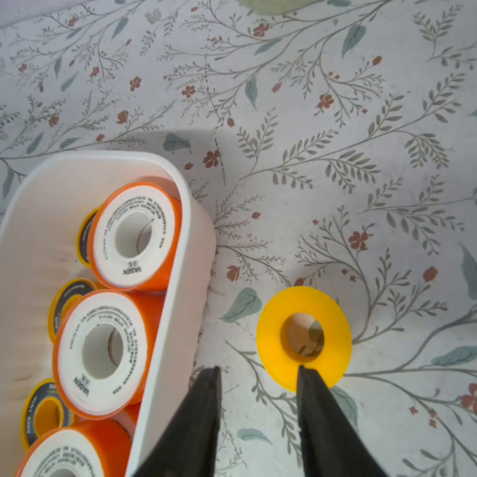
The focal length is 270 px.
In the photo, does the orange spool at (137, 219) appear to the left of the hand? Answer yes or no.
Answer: Yes.
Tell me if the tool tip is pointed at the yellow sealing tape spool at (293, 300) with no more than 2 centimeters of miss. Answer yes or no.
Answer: No.
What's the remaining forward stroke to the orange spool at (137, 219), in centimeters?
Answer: 11.5 centimeters.
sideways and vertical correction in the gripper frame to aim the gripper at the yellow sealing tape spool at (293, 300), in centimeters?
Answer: Right 2.2 centimeters, then down 2.4 centimeters.
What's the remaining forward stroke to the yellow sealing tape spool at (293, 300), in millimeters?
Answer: 72 millimeters.
